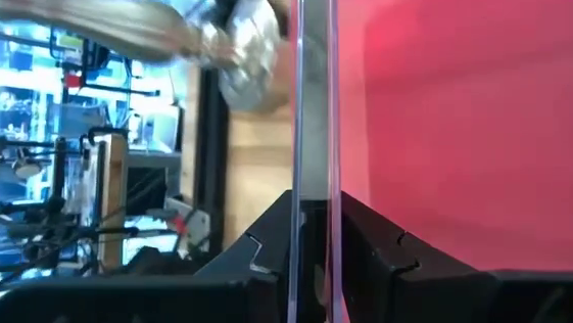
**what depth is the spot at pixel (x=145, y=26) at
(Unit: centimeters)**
30.0 centimeters

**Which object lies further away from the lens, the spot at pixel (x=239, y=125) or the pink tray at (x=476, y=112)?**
the spot at pixel (x=239, y=125)

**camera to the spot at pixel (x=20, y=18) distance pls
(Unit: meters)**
0.255 meters

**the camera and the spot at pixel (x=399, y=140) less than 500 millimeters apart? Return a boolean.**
true

